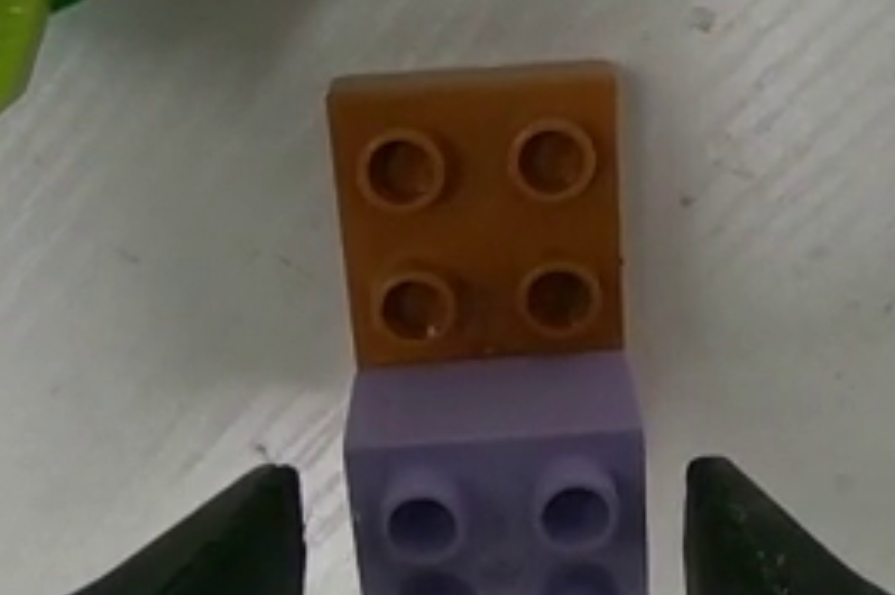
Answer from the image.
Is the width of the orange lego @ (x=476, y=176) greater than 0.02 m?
Yes.
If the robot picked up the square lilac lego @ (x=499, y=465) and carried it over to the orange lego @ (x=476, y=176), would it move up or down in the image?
Up.
